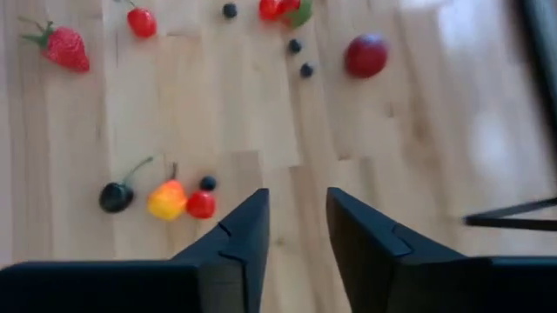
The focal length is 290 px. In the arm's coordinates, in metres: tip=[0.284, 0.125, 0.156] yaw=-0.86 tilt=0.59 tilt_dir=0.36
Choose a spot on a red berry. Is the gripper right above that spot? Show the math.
Red berry: pixel (200, 204)
Spot straight below the gripper: (247, 209)
Offset right in the picture: about -0.043 m
Offset up in the picture: about 0.003 m
Picture right, in the arm's axes = (cos(yaw), sin(yaw)) = (cos(-0.86), sin(-0.86)) = (0.652, -0.758)
Picture up, in the arm's axes = (-sin(yaw), cos(yaw)) = (0.758, 0.652)
Move = offset right * picture right + offset up * picture up = -0.043 * (0.652, -0.758) + 0.003 * (0.758, 0.652) = (-0.026, 0.035) m
New position = tip + move = (0.284, 0.125) + (-0.026, 0.035) = (0.258, 0.160) m
Length of the move = sqrt((-0.026)^2 + 0.035^2) = 0.044 m
Lined up (within 0.02 m)? 0.044 >= 0.02, so no
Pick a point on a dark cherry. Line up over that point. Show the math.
Dark cherry: pixel (117, 196)
Spot straight below the gripper: (247, 209)
Offset right in the picture: about -0.108 m
Offset up in the picture: about 0.009 m
Picture right, in the arm's axes = (cos(yaw), sin(yaw)) = (cos(-0.86), sin(-0.86)) = (0.652, -0.758)
Picture up, in the arm's axes = (-sin(yaw), cos(yaw)) = (0.758, 0.652)
Move = offset right * picture right + offset up * picture up = -0.108 * (0.652, -0.758) + 0.009 * (0.758, 0.652) = (-0.064, 0.088) m
New position = tip + move = (0.284, 0.125) + (-0.064, 0.088) = (0.220, 0.213) m
Length of the move = sqrt((-0.064)^2 + 0.088^2) = 0.109 m
Lined up before moving (within 0.02 m)? 0.109 >= 0.02, so no
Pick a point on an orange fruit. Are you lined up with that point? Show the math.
Orange fruit: pixel (167, 202)
Spot straight below the gripper: (247, 209)
Offset right in the picture: about -0.070 m
Offset up in the picture: about 0.005 m
Picture right, in the arm's axes = (cos(yaw), sin(yaw)) = (cos(-0.86), sin(-0.86)) = (0.652, -0.758)
Picture up, in the arm's axes = (-sin(yaw), cos(yaw)) = (0.758, 0.652)
Move = offset right * picture right + offset up * picture up = -0.070 * (0.652, -0.758) + 0.005 * (0.758, 0.652) = (-0.042, 0.056) m
New position = tip + move = (0.284, 0.125) + (-0.042, 0.056) = (0.242, 0.181) m
Length of the move = sqrt((-0.042)^2 + 0.056^2) = 0.070 m
Lined up (within 0.02 m)? 0.070 >= 0.02, so no
